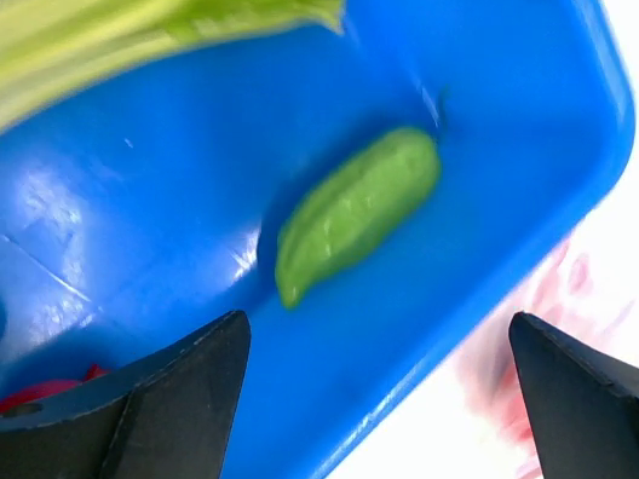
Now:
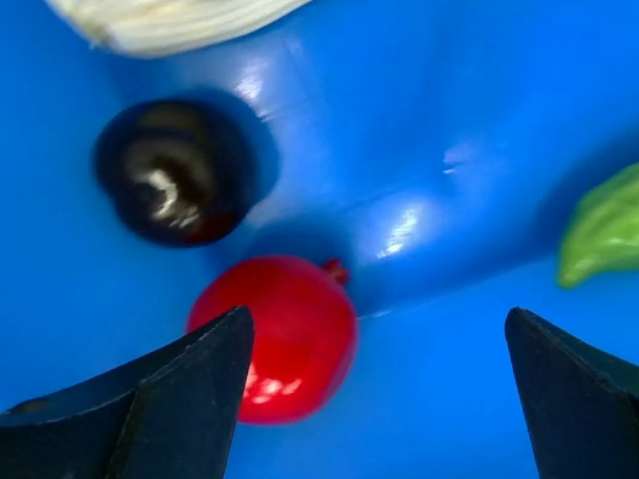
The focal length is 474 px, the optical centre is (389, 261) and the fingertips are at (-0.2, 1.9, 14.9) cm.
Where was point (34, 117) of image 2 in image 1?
out of view
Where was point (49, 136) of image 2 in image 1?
out of view
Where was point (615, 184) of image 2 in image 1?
[294, 214]
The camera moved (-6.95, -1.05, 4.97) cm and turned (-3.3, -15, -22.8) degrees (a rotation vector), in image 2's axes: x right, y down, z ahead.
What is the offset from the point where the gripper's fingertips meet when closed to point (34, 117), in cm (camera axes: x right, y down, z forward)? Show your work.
In image 1: out of view, so can't triangulate
Estimated depth ~ 17.5 cm
Right of the camera ~ -13.3 cm
Down from the camera ~ -5.4 cm
From the fingertips = (right, down, depth) - fingertips = (-13.3, -5.4, 17.5) - (-0.2, 1.9, 14.9) = (-13.1, -7.3, 2.6) cm
Would the fingertips close on that exact spot? no
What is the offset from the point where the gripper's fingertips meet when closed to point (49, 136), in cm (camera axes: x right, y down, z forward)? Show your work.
In image 1: out of view, so can't triangulate
Estimated depth ~ 17.9 cm
Right of the camera ~ -13.1 cm
Down from the camera ~ -4.8 cm
From the fingertips = (right, down, depth) - fingertips = (-13.1, -4.8, 17.9) - (-0.2, 1.9, 14.9) = (-12.9, -6.7, 3.0) cm
Would the fingertips close on that exact spot? no
